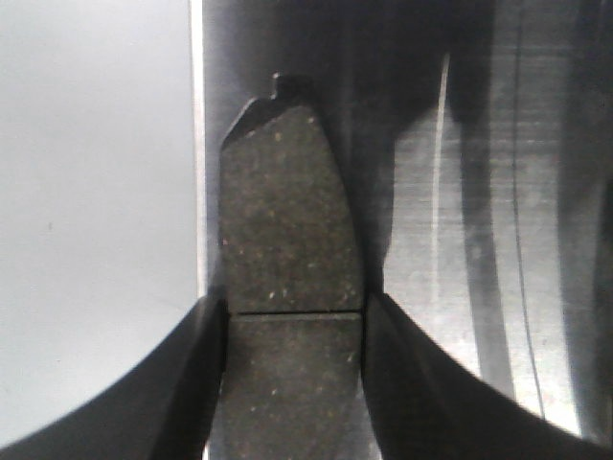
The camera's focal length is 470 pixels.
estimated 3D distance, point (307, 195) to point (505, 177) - 51mm.
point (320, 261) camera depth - 117mm.
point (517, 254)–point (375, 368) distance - 50mm.
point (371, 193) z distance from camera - 121mm.
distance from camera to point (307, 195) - 115mm.
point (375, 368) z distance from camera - 106mm.
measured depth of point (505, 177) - 121mm.
